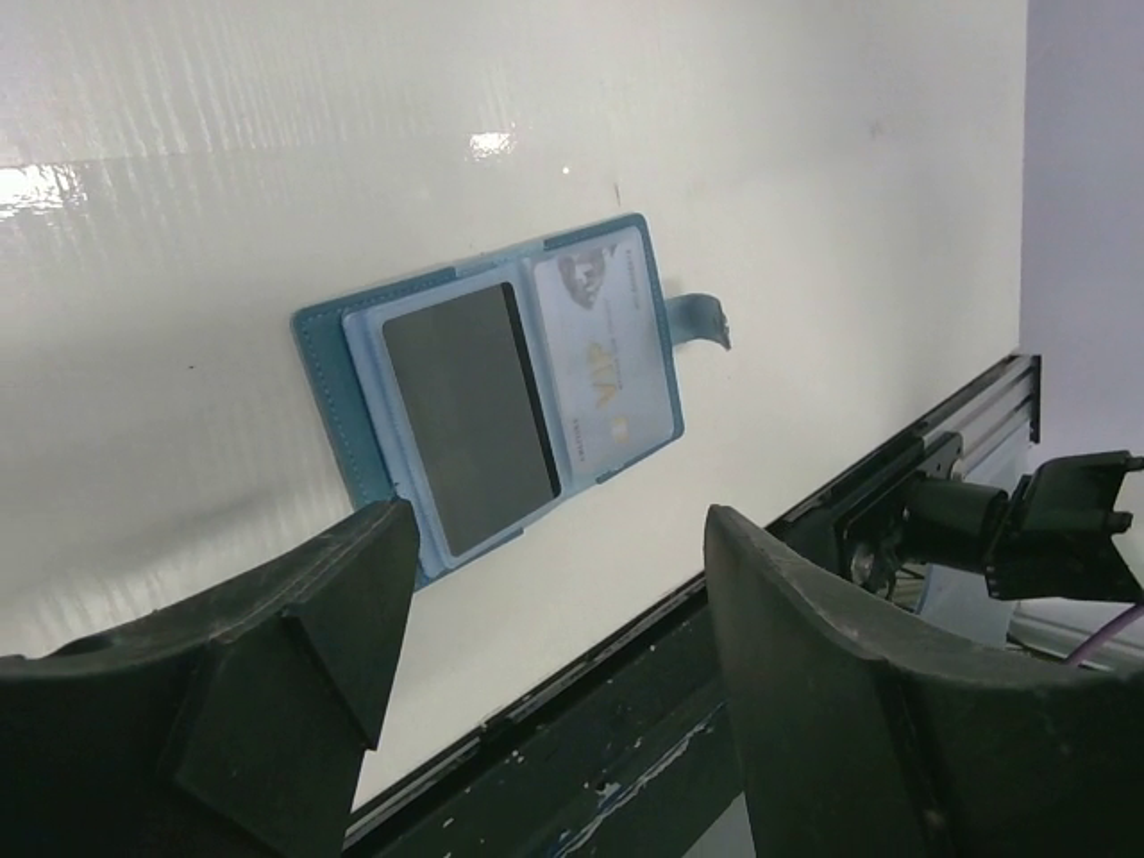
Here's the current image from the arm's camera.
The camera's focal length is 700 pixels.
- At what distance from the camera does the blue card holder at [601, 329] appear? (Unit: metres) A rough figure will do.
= 0.28
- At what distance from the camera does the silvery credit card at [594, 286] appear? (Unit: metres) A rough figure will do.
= 0.28
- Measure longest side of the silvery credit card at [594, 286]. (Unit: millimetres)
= 94
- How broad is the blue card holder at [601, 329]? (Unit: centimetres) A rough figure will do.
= 10
